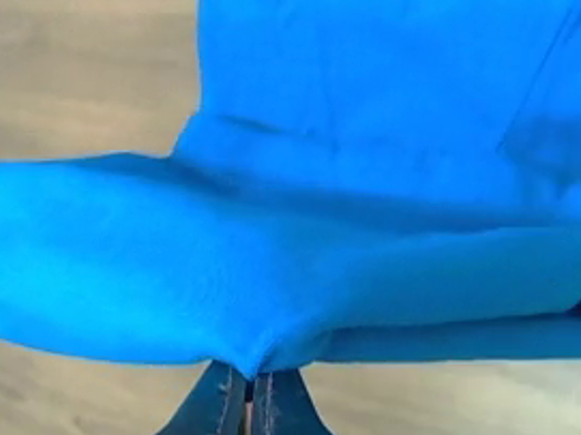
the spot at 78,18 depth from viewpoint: 49.0 centimetres
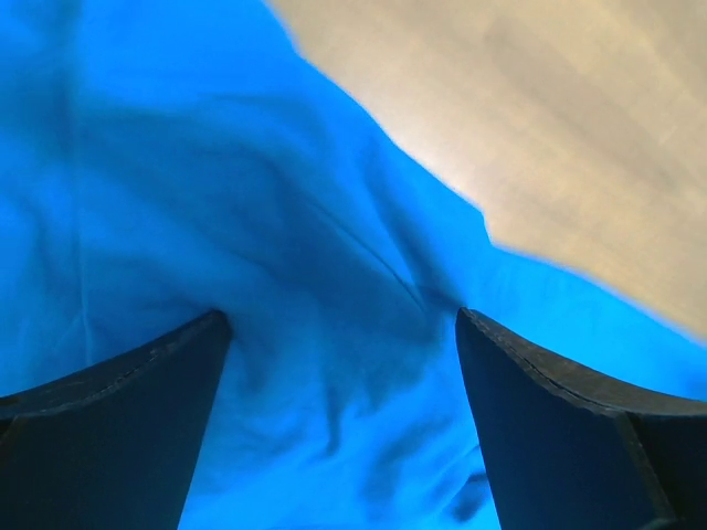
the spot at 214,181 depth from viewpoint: 13.4 centimetres
